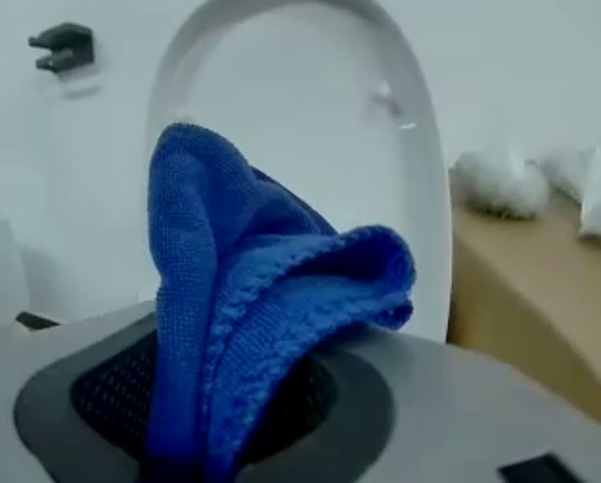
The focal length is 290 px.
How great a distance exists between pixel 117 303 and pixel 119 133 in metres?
0.591

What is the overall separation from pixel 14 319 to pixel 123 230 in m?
0.513

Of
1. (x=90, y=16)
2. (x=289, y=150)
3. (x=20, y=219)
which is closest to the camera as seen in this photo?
(x=289, y=150)

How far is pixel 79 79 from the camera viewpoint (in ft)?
1.858

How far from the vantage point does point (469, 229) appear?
404mm

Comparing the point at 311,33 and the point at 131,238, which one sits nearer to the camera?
the point at 311,33

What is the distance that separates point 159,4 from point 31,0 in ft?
1.769

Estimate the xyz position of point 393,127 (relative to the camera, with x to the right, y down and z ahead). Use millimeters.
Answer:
(116, -129, 335)

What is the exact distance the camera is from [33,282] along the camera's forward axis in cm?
90.5

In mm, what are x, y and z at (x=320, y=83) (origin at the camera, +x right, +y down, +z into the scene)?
(34, -191, 330)

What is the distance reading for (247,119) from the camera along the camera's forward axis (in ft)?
1.169

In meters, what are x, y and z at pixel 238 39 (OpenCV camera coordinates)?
(-0.071, -0.269, 0.319)

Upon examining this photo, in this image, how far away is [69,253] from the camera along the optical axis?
0.818 metres

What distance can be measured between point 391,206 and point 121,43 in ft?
2.451

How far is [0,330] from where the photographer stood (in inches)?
24.57

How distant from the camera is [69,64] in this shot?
20.95 inches

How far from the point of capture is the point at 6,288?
0.639 metres

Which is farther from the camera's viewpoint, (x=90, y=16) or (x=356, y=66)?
(x=90, y=16)

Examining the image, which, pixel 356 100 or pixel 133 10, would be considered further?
pixel 133 10

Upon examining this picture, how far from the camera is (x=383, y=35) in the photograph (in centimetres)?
28.7

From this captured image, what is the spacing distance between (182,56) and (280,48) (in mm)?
143

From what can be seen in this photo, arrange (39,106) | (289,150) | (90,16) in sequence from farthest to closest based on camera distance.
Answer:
(39,106), (90,16), (289,150)

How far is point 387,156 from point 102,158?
29.54 inches
